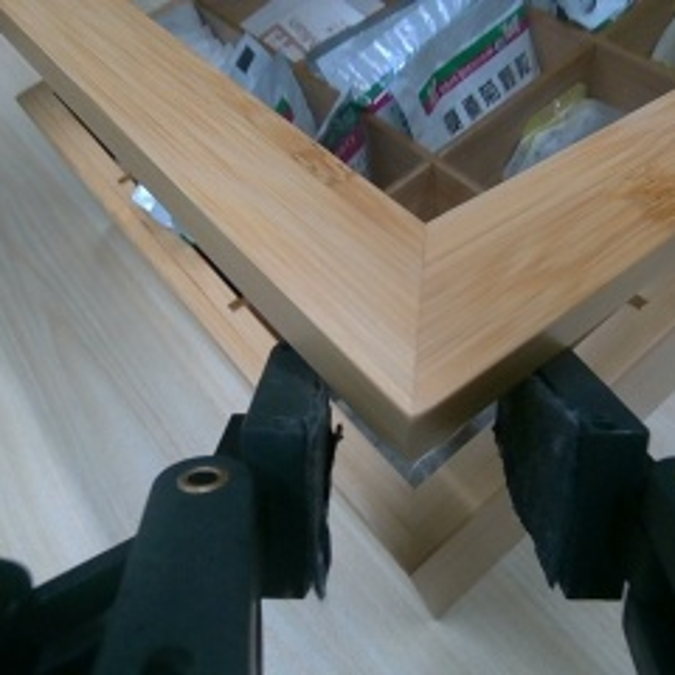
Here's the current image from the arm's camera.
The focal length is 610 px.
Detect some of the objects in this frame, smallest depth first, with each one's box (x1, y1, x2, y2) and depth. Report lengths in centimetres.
clear plastic packet: [132, 186, 194, 245]; 17.5 cm
clear plastic packet: [307, 0, 475, 129]; 19.0 cm
clear plastic packet: [503, 84, 624, 180]; 19.5 cm
clear plastic packet: [391, 0, 540, 152]; 19.6 cm

